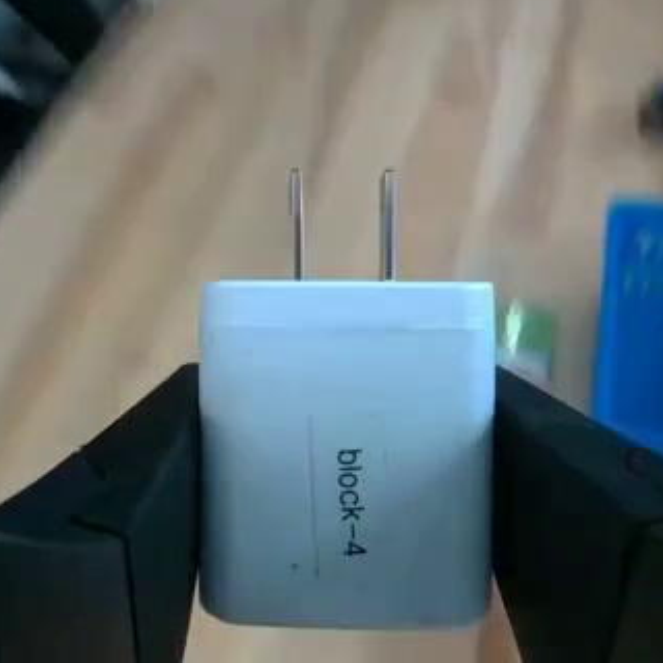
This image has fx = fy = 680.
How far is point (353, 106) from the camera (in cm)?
42.7
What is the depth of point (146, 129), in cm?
43.8
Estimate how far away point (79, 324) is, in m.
0.360
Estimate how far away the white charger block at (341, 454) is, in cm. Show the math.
True size ≈ 3.6 cm
Edge pixels: (204, 454), (489, 454)
Size in the image = 489 - 204 = 285 px
Depth = focal length · true size / size in the image = 680 · 3.6 / 285 = 8.6 cm
